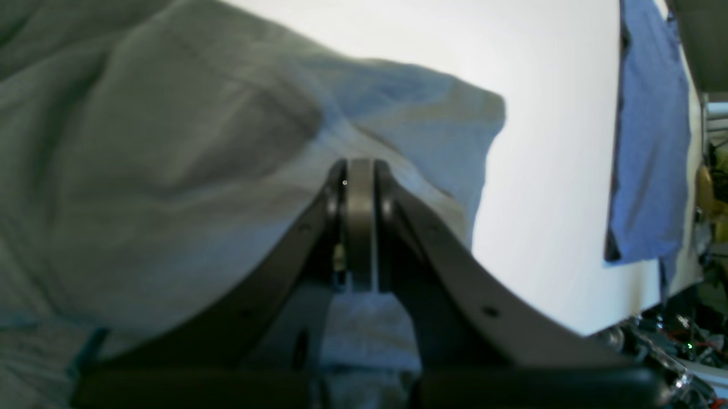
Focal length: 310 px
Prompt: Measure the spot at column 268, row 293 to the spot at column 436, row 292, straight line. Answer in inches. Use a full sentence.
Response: Measured point to point, the spot at column 268, row 293 and the spot at column 436, row 292 are 1.4 inches apart.

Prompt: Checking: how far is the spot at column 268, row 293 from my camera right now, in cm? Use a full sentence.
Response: The spot at column 268, row 293 lies at roughly 6.4 centimetres from the camera.

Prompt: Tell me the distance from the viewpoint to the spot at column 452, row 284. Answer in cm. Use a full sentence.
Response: Seen from the camera, the spot at column 452, row 284 lies at a depth of 6.5 centimetres.

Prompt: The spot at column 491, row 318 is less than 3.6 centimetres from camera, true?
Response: no

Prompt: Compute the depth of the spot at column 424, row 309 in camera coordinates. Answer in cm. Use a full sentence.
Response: The estimated depth of the spot at column 424, row 309 from the camera is 7.9 centimetres.

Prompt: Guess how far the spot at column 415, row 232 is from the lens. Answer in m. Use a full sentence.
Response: Seen from the camera, the spot at column 415, row 232 lies at a depth of 0.082 metres.

